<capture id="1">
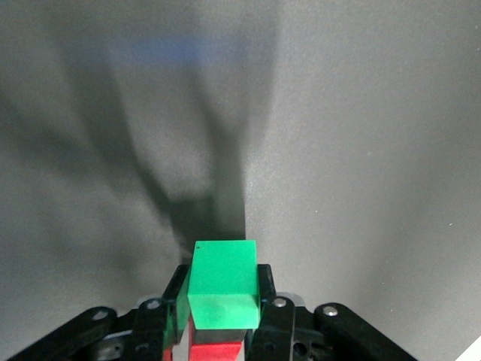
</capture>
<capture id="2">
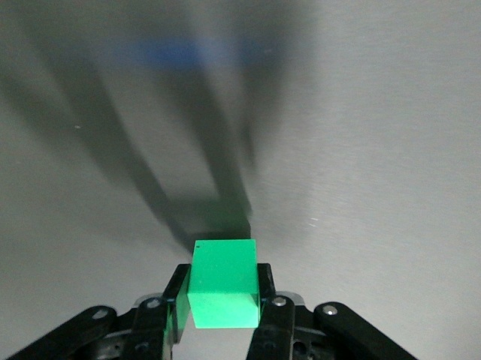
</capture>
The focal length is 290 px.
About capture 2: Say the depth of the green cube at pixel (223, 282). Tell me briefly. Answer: Approximately 0.144 m.
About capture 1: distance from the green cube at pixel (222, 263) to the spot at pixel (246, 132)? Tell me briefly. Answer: Roughly 0.070 m.
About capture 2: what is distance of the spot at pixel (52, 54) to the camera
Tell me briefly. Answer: 0.109 m.
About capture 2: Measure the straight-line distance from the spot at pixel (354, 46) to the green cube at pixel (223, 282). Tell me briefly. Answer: The distance is about 0.118 m.
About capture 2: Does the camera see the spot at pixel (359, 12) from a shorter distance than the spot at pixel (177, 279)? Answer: Yes
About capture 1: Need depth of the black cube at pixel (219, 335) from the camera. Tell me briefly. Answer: Close to 0.184 m.
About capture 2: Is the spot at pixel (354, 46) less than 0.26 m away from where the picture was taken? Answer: Yes
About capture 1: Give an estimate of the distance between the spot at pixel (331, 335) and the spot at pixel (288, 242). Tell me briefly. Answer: 0.103 m or so.
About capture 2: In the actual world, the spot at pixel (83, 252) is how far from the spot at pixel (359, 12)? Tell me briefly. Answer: That's roughly 0.190 m.
